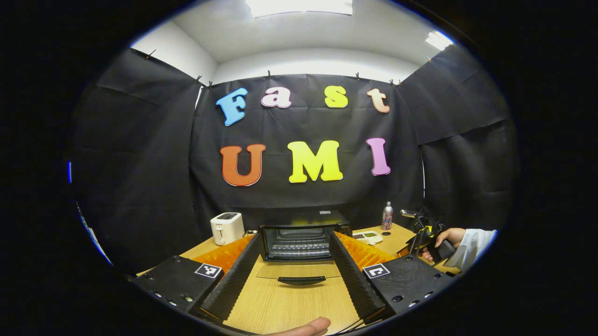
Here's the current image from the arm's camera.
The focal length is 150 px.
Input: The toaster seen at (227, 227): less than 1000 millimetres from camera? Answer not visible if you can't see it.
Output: Yes
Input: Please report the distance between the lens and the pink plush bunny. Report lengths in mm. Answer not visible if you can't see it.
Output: not visible
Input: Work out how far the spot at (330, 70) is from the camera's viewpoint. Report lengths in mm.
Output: Approximately 1069 millimetres
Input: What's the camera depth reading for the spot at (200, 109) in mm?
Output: Approximately 831 millimetres
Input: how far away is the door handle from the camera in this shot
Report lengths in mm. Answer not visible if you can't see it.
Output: Approximately 300 millimetres
